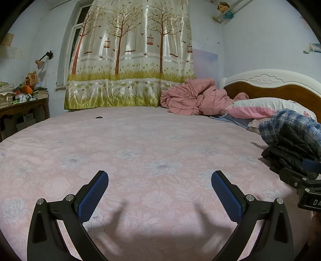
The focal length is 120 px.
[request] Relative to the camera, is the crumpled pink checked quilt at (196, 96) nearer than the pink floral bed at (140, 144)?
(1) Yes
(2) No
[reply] (2) No
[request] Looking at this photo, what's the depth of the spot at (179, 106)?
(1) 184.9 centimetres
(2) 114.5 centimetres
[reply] (2) 114.5 centimetres
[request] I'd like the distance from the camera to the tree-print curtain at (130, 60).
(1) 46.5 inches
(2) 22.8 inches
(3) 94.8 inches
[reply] (1) 46.5 inches
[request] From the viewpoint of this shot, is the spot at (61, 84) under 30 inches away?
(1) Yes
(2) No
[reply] (2) No
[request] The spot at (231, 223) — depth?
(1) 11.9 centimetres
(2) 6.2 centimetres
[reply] (1) 11.9 centimetres
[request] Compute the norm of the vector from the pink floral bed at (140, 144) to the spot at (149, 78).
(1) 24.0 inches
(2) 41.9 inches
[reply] (2) 41.9 inches
